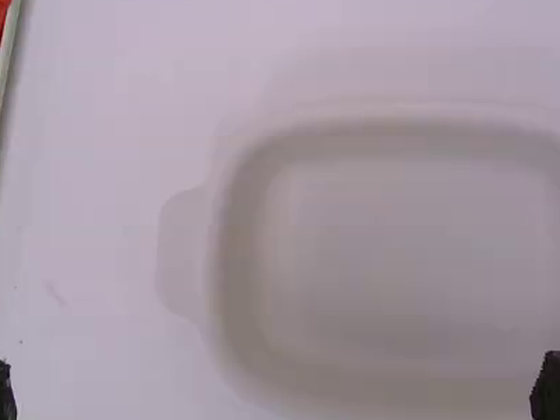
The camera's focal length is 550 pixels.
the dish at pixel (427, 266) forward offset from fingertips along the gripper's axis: 6.5 inches
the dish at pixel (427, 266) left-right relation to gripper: right
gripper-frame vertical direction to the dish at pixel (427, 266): down
